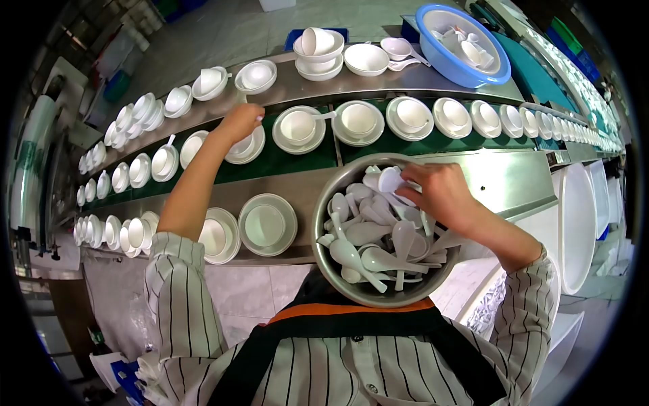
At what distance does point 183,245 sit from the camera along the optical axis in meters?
0.23

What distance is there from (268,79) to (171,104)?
0.31 meters

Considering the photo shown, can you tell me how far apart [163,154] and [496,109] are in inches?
38.87

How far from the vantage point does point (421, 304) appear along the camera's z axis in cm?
26.1

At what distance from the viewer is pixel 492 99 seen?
1.490ft

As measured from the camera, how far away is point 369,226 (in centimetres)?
32.8

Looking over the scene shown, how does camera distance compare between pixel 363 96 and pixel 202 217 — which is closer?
pixel 202 217

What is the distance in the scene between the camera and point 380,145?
0.47 m

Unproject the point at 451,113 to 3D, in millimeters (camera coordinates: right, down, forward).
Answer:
(345, -210, 449)

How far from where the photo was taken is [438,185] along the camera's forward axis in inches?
8.98

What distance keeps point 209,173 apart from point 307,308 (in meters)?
0.25

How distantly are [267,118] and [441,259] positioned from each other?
511 millimetres

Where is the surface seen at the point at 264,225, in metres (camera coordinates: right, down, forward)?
(-0.118, 0.068, 0.408)

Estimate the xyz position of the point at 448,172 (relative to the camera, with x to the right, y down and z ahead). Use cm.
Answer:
(15.9, -2.4, 22.8)

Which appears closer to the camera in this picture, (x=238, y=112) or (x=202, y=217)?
(x=202, y=217)

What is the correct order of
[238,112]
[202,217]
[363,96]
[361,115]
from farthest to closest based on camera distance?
[363,96] > [361,115] > [238,112] > [202,217]

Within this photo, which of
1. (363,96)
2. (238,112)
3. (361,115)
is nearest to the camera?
(238,112)

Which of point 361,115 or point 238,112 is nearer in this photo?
point 238,112

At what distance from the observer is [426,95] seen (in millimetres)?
480

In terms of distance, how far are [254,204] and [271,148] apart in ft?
0.68

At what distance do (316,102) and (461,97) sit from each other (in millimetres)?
430

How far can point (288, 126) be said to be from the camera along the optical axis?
0.48 m

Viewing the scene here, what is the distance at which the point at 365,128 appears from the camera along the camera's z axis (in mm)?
489
